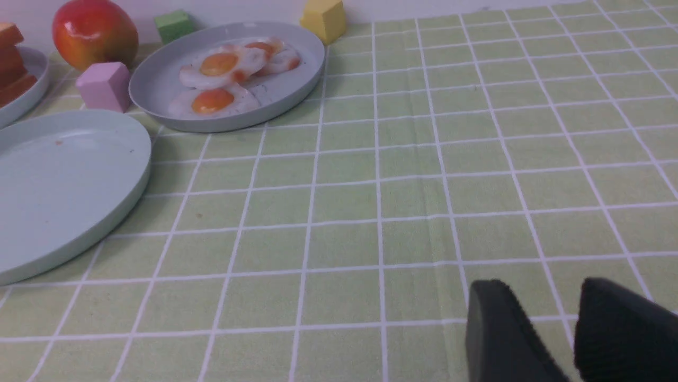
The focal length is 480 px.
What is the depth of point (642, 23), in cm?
46.6
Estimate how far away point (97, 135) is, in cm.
42.9
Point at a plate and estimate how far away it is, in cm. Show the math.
Pixel: (281, 89)
Edges: (131, 98), (324, 56)
Span in the image = sqrt((324 - 131)**2 + (98 - 56)**2) = 198 px
Actual span ~ 18.2 cm
Distance from the camera = focal length * actual span / span in the image = 480 * 18.2 / 198 = 44.1 cm
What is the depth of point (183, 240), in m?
0.328
